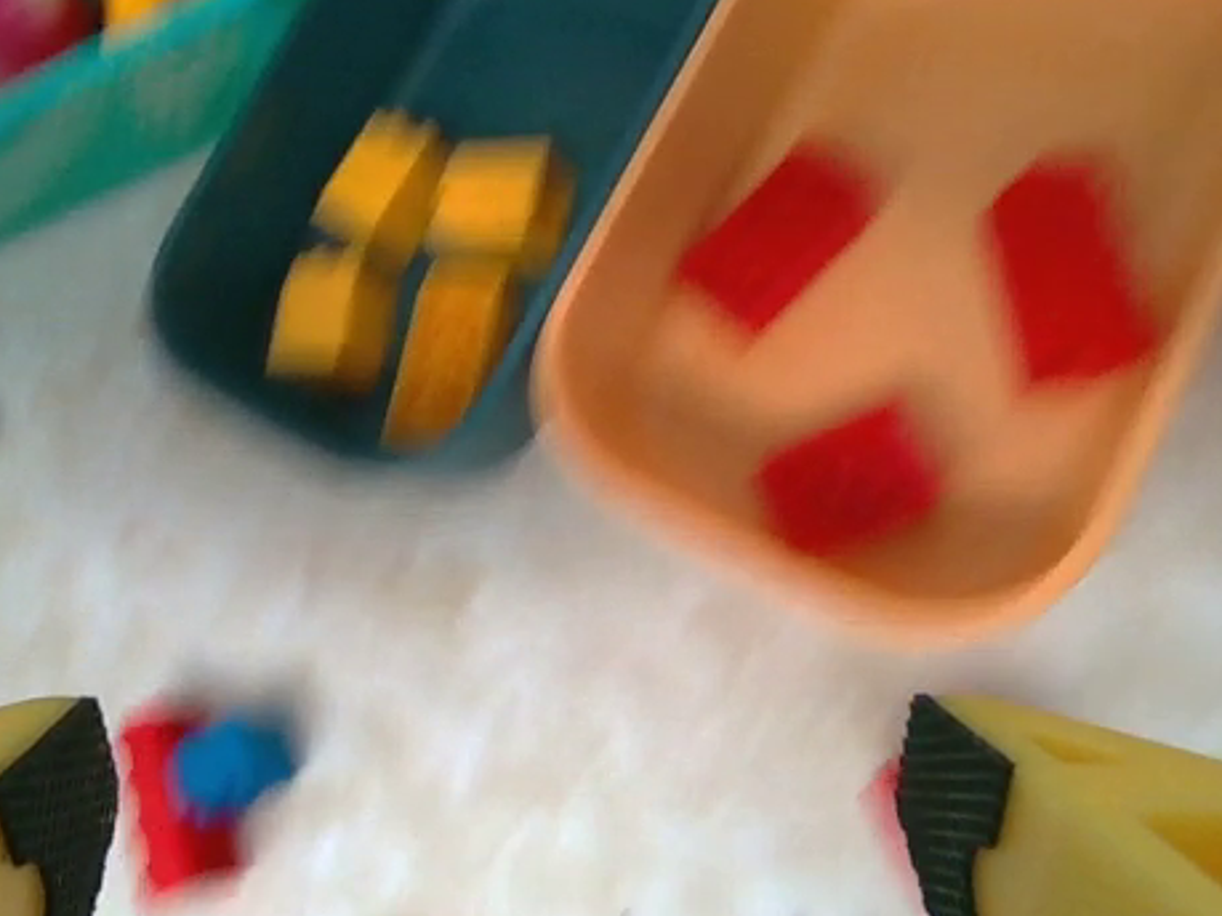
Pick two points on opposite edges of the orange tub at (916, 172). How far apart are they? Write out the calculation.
Actual span: about 16.5 cm
Opposite edges: (691, 59), (1212, 320)
Span in pixels = sqrt((1212 - 691)^2 + (320 - 59)^2) = 583 px
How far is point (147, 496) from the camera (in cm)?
44.8
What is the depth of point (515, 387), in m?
0.34
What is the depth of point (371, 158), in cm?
41.8
